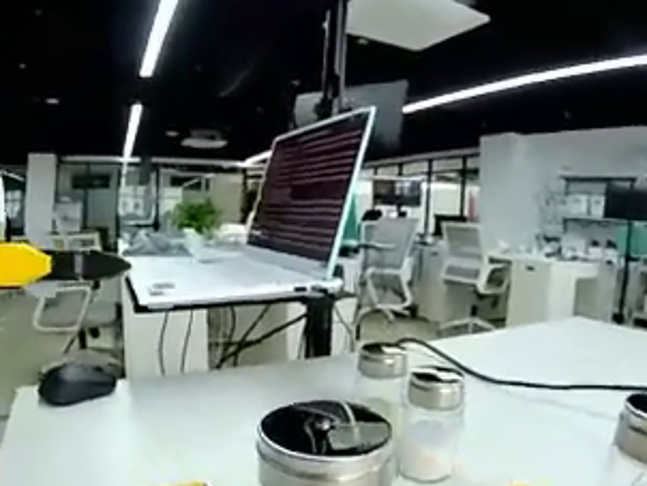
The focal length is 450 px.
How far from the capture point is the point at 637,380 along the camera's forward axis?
0.539 meters

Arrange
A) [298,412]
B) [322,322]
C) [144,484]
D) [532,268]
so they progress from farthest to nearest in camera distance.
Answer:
[532,268] → [322,322] → [144,484] → [298,412]

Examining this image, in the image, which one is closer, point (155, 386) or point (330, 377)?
point (155, 386)

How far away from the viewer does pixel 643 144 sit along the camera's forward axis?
13.450 ft

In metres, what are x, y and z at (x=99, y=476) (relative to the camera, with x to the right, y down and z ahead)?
(-0.184, 0.180, 0.295)

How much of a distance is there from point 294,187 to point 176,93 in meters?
4.955

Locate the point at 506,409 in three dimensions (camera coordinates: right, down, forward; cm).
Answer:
(21.1, 19.2, 46.7)

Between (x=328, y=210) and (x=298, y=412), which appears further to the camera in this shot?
(x=328, y=210)

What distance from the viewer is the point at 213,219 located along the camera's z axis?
295.7cm

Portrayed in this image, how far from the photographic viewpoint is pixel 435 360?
0.665 meters

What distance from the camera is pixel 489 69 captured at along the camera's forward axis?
13.563 feet

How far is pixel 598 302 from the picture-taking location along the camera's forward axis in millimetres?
3426

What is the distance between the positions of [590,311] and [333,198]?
11.874 ft

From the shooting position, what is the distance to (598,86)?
4.146m

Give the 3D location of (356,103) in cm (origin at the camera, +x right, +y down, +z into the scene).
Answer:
(13.9, -62.3, 194.6)

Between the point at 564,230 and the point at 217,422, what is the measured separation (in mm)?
5155

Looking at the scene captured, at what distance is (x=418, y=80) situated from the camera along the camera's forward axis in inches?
183.51

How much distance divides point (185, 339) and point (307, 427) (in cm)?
187.0

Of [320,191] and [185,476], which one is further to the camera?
[320,191]

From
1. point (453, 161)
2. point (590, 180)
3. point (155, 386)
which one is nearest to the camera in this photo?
point (155, 386)

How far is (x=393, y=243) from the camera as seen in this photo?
291.4 cm

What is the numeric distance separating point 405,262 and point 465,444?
8.170 ft

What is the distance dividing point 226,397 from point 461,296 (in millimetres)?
3633
